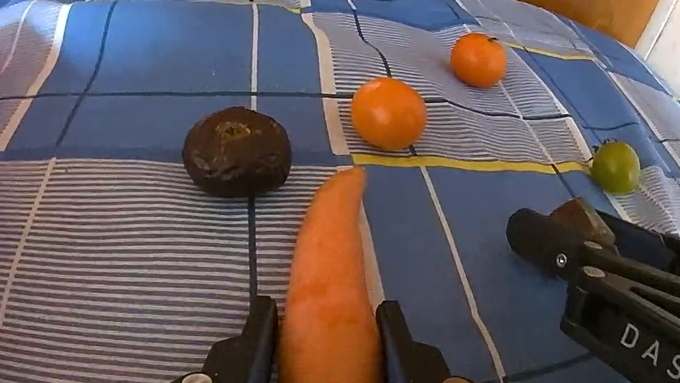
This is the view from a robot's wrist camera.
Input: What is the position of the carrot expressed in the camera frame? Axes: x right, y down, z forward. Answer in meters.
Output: (0.002, 0.030, 0.108)
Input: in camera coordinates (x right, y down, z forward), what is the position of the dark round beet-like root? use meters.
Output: (-0.032, -0.016, 0.143)
